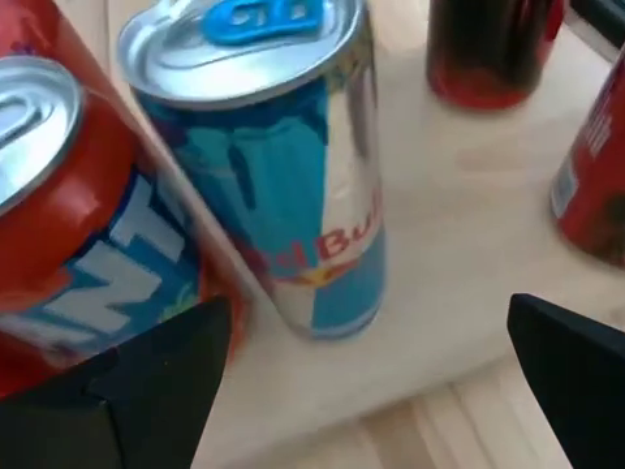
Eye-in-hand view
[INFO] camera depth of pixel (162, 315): 13.1 cm
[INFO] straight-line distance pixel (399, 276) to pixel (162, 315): 10.9 cm
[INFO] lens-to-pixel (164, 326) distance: 8.7 cm
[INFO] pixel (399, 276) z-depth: 19.8 cm
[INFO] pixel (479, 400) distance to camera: 20.2 cm
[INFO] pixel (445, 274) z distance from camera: 19.4 cm
